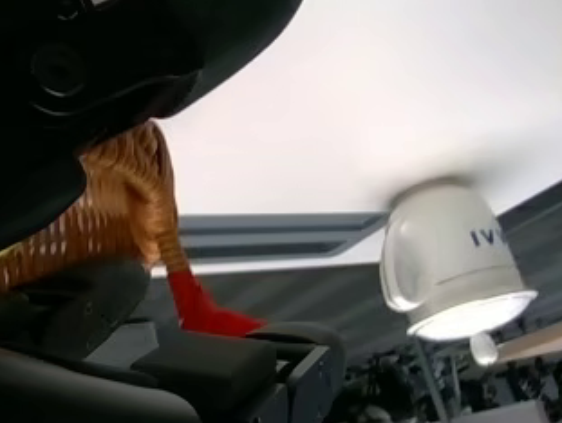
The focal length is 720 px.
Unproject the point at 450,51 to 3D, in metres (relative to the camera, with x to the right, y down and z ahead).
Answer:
(0.092, -0.087, 0.401)

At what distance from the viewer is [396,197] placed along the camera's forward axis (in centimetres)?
61.2

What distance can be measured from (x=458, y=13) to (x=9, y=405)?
13.52 inches

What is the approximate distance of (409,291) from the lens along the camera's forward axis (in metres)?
0.550

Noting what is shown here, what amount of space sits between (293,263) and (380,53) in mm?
352

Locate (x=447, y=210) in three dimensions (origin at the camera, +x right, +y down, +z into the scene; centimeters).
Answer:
(12.4, -0.1, 55.6)

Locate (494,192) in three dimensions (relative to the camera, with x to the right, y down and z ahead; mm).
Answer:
(195, -17, 681)

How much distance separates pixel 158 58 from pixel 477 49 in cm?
34.7

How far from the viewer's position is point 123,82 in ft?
0.289

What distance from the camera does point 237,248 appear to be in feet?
2.015

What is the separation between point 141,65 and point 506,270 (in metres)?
0.485

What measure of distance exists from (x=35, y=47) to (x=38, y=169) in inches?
0.59

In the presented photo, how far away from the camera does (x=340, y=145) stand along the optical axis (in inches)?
18.71

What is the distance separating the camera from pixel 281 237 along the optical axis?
2.039ft

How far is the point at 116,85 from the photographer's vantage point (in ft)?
0.286

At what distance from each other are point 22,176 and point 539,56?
412mm

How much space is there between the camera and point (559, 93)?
50.0 cm

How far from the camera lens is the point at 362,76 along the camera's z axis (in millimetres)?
397
